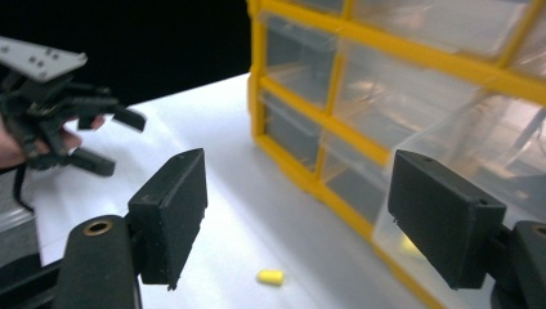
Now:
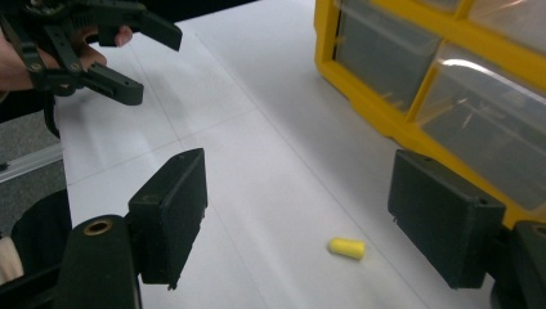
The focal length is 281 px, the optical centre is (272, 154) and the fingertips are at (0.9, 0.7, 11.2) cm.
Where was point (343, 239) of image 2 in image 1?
[267, 270]
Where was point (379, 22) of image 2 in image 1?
[288, 113]
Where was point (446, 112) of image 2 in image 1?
[340, 173]
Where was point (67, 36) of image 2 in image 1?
[57, 128]
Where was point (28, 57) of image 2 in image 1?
[29, 146]
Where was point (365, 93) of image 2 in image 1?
[287, 159]
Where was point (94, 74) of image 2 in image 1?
[76, 156]
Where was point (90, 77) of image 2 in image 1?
[73, 158]
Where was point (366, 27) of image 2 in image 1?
[282, 114]
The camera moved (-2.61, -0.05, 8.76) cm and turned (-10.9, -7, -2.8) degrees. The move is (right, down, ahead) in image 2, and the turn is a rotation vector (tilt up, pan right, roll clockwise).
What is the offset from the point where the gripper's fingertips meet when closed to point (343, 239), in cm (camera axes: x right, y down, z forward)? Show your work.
Match in image 1: (267, 270)
Lens distortion: small
With the camera's turn undone = (267, 270) rotated by (10.9, 7, 2.8) degrees = (297, 212)
Disparity in x = 297 - 343 = -46 px
Pixels from centre = 297 - 272 = 25 px
Depth = (focal length · move right - pixels from centre · move ahead) / disparity = (281 · (-2.61) - 25 · 8.76) / (-46) = (-733.41 - 219) / (-46) = -952.41 / (-46) = 20.7 cm
Right of the camera = (x - centre x) · depth / focal length = (343 - 272) · 20.7 / 281 = 5.2 cm
Down from the camera = (y - centre y) · depth / focal length = (239 - 154) · 20.7 / 281 = 6.3 cm
Offset = (right, down, depth) - fingertips = (5.2, 6.3, 20.7) - (0.9, 0.7, 11.2) = (4.3, 5.6, 9.5) cm
Between the fingers? no
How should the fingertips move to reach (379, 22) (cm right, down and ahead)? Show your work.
Match in image 1: (288, 113)
Lens distortion: small
With the camera's turn undone = (288, 113) rotated by (10.9, 7, 2.8) degrees = (328, 57)
Disparity in x = 328 - 379 = -51 px
Pixels from centre = 328 - 272 = 56 px
Depth = (focal length · move right - pixels from centre · move ahead) / disparity = (281 · (-2.61) - 56 · 8.76) / (-51) = (-733.41 - 490.56) / (-51) = -1223.97 / (-51) = 24.0 cm
Right of the camera = (x - centre x) · depth / focal length = (379 - 272) · 24.0 / 281 = 9.1 cm
Down from the camera = (y - centre y) · depth / focal length = (22 - 154) · 24.0 / 281 = -11.3 cm
Offset = (right, down, depth) - fingertips = (9.1, -11.3, 24.0) - (0.9, 0.7, 11.2) = (8.2, -12.0, 12.8) cm
Between the fingers? no
